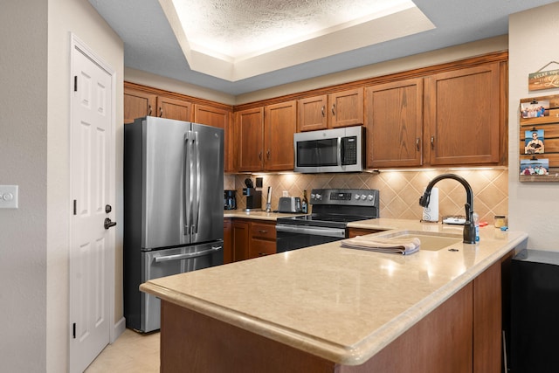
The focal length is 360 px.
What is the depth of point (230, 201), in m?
4.777
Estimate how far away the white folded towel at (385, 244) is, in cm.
165.8
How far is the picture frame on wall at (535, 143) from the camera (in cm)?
242.4
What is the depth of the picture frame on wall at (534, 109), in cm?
242.6
